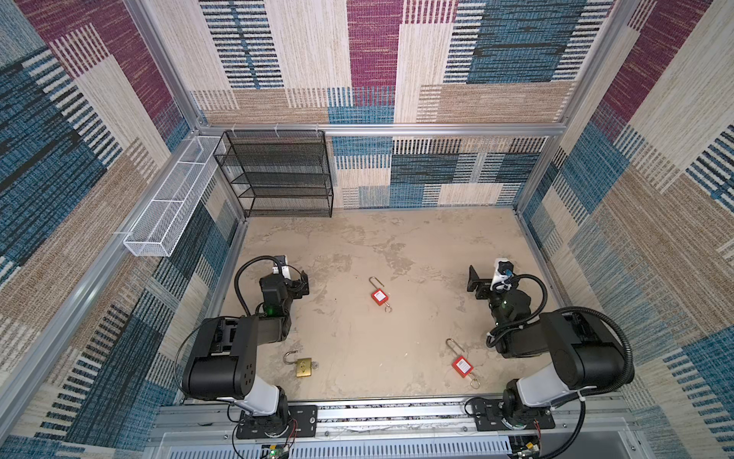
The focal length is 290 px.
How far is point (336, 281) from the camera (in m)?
1.021
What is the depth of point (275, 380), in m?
0.808
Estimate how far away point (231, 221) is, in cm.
120.1
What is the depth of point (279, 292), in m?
0.736
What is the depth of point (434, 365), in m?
0.836
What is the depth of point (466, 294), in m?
0.981
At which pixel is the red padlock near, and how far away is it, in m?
(461, 366), 0.815 m
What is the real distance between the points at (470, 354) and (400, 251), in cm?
42.1
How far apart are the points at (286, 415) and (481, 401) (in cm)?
50.0
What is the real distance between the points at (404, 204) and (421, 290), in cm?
43.0
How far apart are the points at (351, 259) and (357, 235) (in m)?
0.117
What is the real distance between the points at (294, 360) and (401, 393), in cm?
31.6
